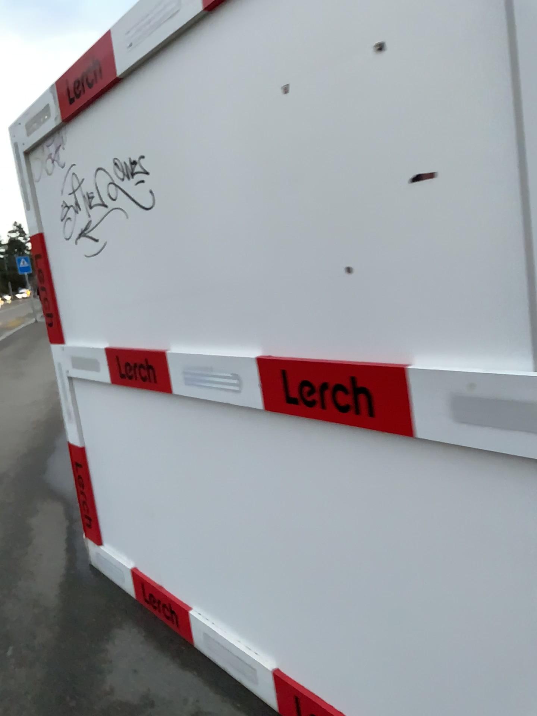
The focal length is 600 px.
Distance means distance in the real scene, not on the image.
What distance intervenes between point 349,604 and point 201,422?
0.72 metres

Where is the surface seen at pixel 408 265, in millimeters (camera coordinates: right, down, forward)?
(270, -162, 1145)

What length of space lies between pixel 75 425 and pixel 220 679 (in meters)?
1.33

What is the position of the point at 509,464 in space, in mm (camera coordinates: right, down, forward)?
(430, 203, 1064)

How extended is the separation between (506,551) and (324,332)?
1.91 feet

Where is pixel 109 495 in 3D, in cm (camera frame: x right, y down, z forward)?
(-73, 66, 274)

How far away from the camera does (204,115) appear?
1.57 meters

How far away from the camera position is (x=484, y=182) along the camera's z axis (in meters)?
1.00

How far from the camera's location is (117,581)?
2.76 m

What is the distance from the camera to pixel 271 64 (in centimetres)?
133

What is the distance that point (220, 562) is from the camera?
2.01 meters

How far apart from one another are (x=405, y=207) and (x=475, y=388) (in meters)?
0.36

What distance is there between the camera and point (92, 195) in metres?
2.23

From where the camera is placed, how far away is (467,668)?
1.24 metres

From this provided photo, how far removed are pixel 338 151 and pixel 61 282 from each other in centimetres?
182

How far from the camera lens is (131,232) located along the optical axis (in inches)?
80.1

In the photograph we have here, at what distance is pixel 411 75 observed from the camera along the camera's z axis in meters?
1.06

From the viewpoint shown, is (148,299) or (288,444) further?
(148,299)

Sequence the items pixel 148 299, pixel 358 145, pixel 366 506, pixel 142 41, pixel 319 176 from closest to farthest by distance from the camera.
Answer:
1. pixel 358 145
2. pixel 319 176
3. pixel 366 506
4. pixel 142 41
5. pixel 148 299

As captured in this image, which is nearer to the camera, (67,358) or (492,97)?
(492,97)

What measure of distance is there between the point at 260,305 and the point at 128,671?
1482 mm

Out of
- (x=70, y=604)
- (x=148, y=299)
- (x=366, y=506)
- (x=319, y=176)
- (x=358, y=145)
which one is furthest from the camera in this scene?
(x=70, y=604)

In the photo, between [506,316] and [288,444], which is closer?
[506,316]
